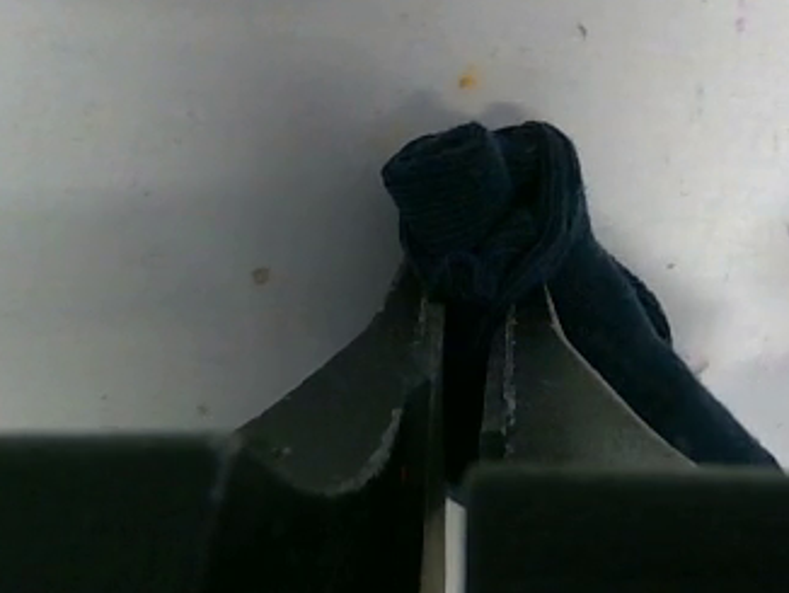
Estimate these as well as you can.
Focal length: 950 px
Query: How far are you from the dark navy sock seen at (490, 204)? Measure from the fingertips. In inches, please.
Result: about 0.6 inches
